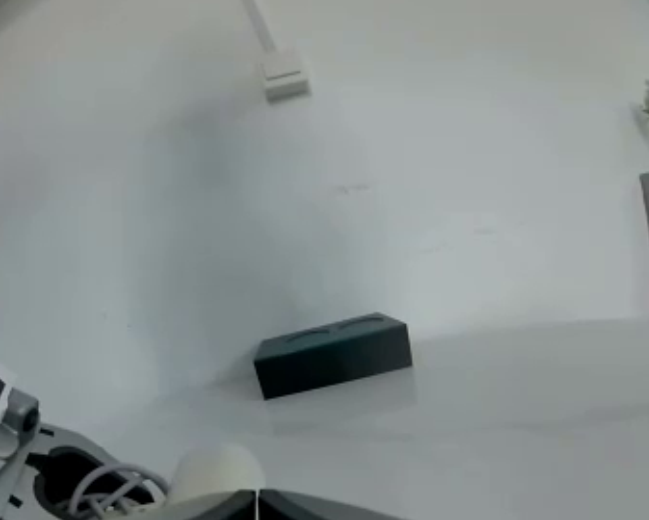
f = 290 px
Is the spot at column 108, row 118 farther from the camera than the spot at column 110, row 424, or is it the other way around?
The spot at column 108, row 118

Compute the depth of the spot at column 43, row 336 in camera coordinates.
48.7 centimeters

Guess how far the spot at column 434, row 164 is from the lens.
62.2 centimeters

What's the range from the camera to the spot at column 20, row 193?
50.7 centimeters

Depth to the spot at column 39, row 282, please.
49.7 centimeters

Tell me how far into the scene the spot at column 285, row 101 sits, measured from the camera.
59.4 centimeters

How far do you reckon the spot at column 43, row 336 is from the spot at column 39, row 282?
13.8 centimeters

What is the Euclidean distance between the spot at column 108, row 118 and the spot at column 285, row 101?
39.6 centimeters

